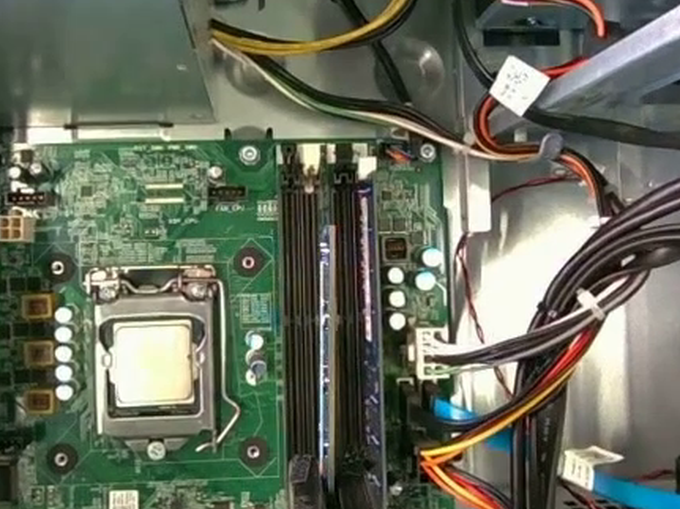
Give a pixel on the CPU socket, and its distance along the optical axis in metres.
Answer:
(153,363), 0.237 metres

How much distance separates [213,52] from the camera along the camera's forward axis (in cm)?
25.7

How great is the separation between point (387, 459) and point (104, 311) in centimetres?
12.5

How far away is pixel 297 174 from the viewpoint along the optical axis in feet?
0.808

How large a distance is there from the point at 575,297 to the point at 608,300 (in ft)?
0.034

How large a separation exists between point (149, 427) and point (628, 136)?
19.7 cm

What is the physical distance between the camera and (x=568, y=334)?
0.208 m

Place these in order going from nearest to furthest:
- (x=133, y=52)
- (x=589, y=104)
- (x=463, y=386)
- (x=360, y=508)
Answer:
(x=360, y=508)
(x=133, y=52)
(x=589, y=104)
(x=463, y=386)

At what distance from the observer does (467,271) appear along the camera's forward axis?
0.898ft

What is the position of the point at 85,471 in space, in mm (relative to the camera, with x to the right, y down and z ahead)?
(-99, 85, 239)

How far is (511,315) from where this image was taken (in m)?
0.280

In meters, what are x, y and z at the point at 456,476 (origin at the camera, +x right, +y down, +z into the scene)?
(0.040, 0.078, 0.223)

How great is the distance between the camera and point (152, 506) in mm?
242

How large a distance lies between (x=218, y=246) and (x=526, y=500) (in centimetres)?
14.2

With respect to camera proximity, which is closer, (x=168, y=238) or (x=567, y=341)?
(x=567, y=341)

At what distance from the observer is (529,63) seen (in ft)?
0.893

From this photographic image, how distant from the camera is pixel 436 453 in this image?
0.733 ft

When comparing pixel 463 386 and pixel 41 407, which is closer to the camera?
pixel 41 407
